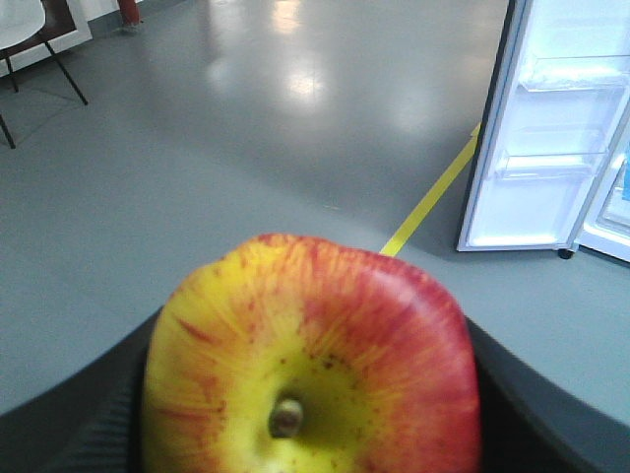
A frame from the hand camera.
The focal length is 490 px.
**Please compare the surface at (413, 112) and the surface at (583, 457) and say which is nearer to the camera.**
surface at (583, 457)

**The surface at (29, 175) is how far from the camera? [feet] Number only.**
7.2

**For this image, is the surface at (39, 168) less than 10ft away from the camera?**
Yes.

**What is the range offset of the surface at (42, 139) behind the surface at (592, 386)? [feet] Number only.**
3.6

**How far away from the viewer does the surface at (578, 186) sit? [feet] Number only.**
4.8

